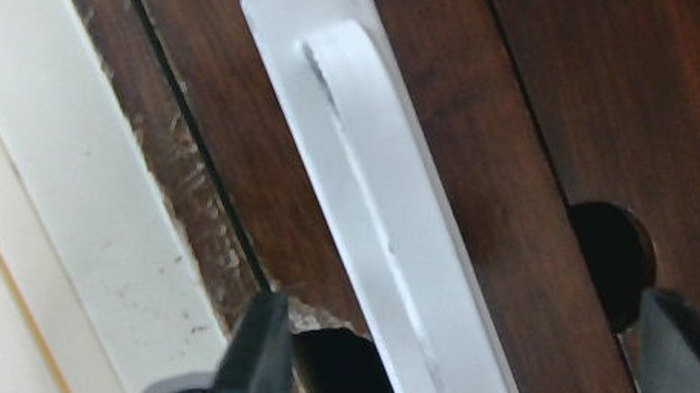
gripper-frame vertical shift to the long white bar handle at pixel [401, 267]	1.2 cm up
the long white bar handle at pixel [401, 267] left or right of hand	left
